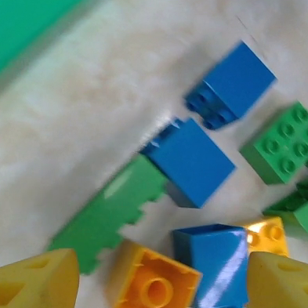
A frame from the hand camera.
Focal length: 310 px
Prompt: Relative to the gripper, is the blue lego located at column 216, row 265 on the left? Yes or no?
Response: no

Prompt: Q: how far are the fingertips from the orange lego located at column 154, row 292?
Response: Approximately 5.9 centimeters.

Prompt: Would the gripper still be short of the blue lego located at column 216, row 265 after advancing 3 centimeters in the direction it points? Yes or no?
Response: yes

